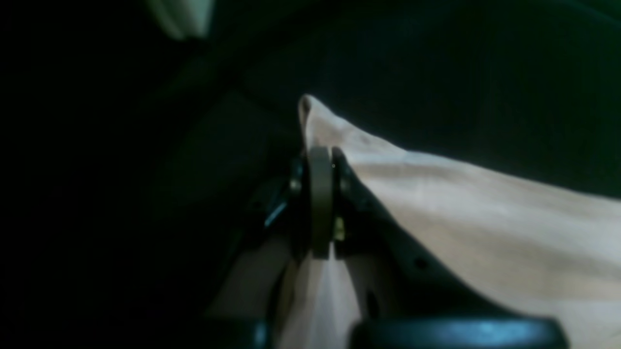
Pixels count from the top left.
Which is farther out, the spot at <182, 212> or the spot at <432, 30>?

spot at <432, 30>

